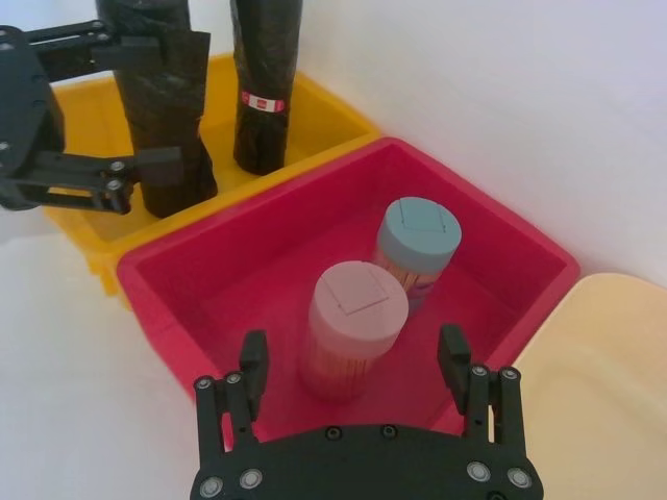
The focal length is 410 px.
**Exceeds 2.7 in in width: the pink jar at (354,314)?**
no

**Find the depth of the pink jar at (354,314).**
about 19.9 cm

